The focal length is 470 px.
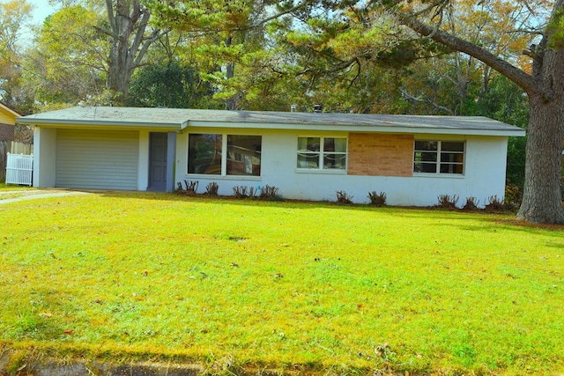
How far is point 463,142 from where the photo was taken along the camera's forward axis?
16.5 meters

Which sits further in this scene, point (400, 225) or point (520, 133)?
point (520, 133)

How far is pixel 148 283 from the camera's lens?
5203 mm

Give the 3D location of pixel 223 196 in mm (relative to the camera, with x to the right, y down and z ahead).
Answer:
(-2031, 305, 16266)

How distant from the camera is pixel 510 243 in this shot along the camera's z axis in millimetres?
8812

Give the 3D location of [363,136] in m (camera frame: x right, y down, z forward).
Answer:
(2.87, -1.80, 16.50)

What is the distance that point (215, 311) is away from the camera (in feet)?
14.8

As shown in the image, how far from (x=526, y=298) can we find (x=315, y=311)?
2.50m

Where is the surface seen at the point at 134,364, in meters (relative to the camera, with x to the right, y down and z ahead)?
(-1.15, 1.37, 3.64)

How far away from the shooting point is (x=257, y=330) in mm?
4137

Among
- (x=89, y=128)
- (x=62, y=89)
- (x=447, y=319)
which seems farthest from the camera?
(x=62, y=89)

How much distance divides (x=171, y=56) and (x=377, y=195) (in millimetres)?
21330

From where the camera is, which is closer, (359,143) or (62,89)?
(359,143)

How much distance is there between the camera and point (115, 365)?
3.64 m

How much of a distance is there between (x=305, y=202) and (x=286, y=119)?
10.5ft

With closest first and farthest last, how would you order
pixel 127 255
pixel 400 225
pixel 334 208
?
pixel 127 255
pixel 400 225
pixel 334 208

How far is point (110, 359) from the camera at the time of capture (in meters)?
3.68

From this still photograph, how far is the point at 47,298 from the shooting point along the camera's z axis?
4652 millimetres

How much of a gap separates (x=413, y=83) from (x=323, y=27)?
18960 mm

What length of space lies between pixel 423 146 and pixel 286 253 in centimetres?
1124

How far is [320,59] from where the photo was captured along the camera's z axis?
48.6 feet

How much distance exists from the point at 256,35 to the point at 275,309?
14459 millimetres

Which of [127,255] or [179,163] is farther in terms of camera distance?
[179,163]
